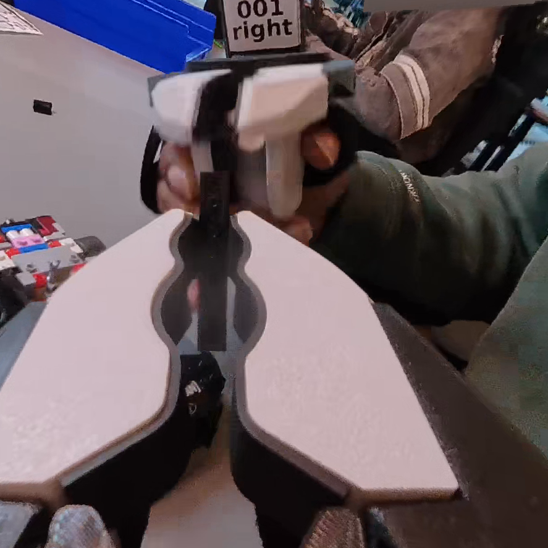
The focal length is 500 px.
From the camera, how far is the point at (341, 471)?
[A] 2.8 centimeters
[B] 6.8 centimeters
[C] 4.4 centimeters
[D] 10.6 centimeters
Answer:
B
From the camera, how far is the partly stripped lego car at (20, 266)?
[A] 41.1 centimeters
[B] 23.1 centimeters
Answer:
B
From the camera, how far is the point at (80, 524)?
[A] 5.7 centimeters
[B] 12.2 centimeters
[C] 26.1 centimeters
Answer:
A
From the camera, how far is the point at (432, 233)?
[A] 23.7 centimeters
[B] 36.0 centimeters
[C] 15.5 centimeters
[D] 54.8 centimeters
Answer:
B
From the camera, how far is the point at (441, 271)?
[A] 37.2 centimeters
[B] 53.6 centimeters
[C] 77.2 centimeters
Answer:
A
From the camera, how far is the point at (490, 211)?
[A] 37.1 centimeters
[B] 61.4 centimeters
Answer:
A
